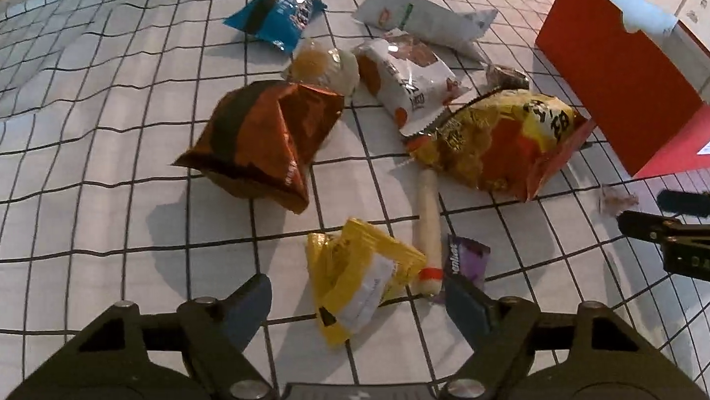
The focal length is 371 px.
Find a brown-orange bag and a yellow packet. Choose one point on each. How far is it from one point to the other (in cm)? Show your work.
Brown-orange bag: pixel (263, 143), depth ≈ 17.6 cm
Yellow packet: pixel (358, 288), depth ≈ 16.2 cm
Gap in the image plane ≈ 8.1 cm
Depth gap = 17.6 - 16.2 = 1.4 cm
Distance = sqrt(gap in the image plane^2 + depth gap^2) = sqrt(8.1^2 + 1.4^2) = 8.2 cm
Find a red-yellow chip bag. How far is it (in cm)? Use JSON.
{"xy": [500, 148], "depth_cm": 20.7}
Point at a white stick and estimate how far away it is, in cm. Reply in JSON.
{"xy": [427, 234], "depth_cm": 21.0}
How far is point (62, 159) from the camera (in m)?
0.205
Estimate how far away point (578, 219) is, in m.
0.246
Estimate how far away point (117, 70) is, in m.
0.262
